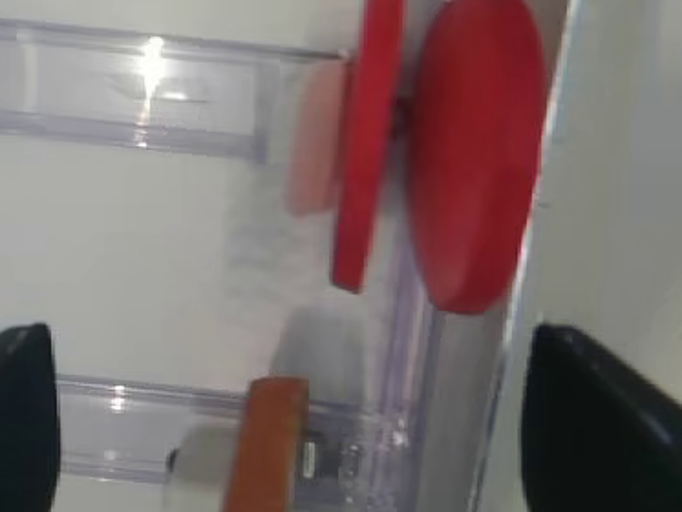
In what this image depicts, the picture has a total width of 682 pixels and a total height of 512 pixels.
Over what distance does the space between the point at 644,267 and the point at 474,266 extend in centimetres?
10.2

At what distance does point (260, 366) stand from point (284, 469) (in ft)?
0.249

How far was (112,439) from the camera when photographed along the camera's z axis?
11.91 inches

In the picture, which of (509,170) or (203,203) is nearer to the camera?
(509,170)

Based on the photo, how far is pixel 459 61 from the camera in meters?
0.208

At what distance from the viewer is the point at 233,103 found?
0.870 feet

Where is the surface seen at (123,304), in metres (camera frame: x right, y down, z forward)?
(-0.070, 0.016, 0.287)

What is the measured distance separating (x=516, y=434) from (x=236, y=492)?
4.46 inches

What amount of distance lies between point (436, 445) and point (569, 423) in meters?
0.198

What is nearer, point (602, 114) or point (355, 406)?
point (602, 114)

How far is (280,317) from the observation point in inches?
11.34

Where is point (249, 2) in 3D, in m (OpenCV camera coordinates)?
(-0.027, -0.074, 0.255)

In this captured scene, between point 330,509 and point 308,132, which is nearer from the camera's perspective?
point 308,132

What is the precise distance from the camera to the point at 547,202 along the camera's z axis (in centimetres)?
27.3

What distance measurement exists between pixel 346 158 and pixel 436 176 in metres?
0.039

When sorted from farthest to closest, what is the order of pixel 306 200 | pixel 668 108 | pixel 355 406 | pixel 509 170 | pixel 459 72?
pixel 355 406
pixel 668 108
pixel 306 200
pixel 459 72
pixel 509 170

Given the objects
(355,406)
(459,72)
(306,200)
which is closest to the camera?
(459,72)

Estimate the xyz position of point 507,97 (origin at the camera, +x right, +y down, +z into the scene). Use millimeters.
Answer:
(34, -33, 185)

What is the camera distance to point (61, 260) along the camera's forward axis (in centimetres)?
28.3

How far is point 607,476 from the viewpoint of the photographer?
98 millimetres

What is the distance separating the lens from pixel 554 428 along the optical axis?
0.364 ft

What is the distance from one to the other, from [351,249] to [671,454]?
116 mm

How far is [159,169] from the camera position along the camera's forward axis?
27.3 cm
